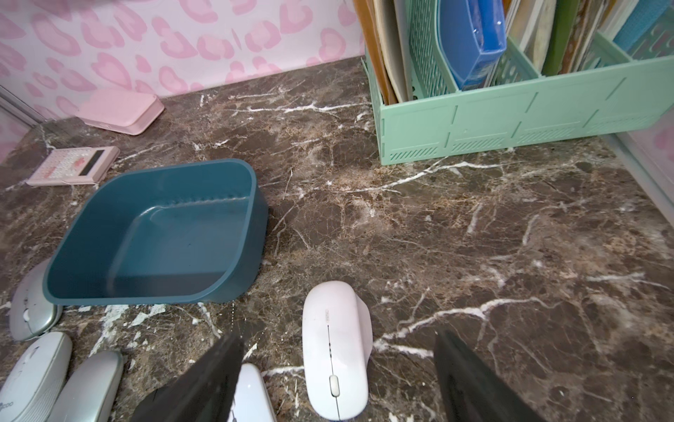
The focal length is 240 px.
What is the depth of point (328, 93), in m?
0.44
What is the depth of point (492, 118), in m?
0.27
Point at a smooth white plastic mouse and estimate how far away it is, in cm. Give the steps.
Position in the image: (335, 314)
Edges: (303, 351), (371, 349)
Size in pixels = √((371 - 303)² + (351 - 349)²) = 68 px
Actual size ≈ 6.6 cm
Depth = focal length × actual size / size in pixels = 240 × 6.6 / 68 = 23.3 cm
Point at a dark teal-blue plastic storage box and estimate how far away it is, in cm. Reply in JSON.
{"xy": [165, 238], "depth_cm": 34.3}
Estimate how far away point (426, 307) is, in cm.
24.2
